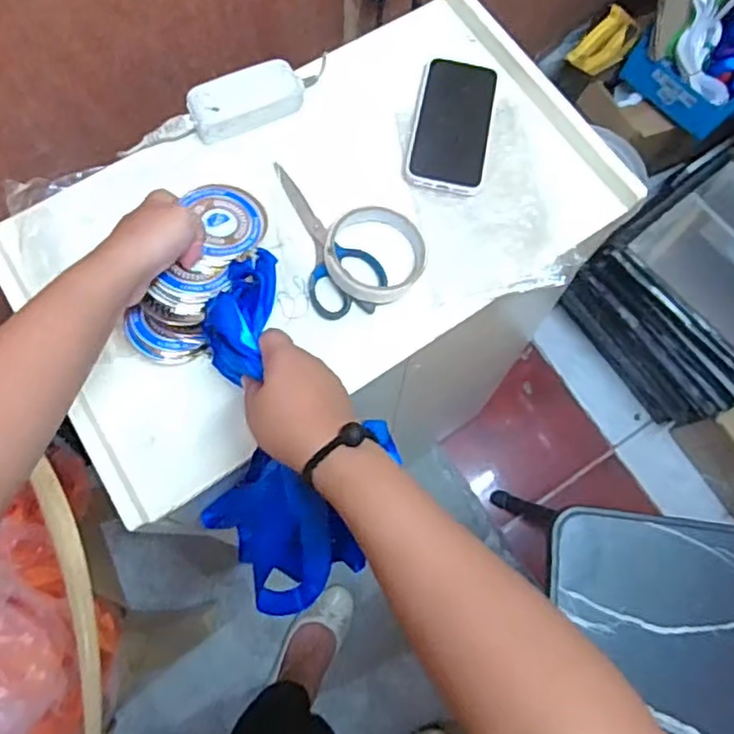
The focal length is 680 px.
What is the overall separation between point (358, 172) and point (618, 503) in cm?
107.4

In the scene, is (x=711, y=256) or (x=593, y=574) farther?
(x=711, y=256)

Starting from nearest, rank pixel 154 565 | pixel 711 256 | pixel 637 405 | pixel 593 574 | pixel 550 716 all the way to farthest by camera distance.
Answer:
pixel 550 716 < pixel 593 574 < pixel 154 565 < pixel 637 405 < pixel 711 256

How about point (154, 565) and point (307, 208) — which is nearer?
point (307, 208)

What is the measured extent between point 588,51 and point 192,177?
0.824 m

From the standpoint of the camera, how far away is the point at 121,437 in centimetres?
54.3

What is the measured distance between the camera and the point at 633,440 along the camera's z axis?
1.471m

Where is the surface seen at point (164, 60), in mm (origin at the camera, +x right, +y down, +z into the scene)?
(-239, -363, 755)

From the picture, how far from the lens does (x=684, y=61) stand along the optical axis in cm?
112.8

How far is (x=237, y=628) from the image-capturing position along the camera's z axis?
1.277 m

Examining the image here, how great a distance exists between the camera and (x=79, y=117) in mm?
751

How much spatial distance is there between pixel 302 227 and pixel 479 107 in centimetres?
21.1

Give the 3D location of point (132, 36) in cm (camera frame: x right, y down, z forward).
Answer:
(-25.7, -36.2, 69.7)

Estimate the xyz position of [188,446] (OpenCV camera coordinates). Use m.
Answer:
(-0.143, 0.060, 0.553)

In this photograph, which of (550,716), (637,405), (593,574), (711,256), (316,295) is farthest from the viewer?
(711,256)

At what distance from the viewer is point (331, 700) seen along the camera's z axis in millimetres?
1266

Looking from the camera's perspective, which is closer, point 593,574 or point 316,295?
point 316,295

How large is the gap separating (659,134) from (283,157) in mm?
878

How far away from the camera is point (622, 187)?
616mm

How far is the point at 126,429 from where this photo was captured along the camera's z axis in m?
0.546

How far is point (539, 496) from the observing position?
57.44 inches

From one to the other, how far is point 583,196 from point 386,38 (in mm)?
253

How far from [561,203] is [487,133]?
97 mm
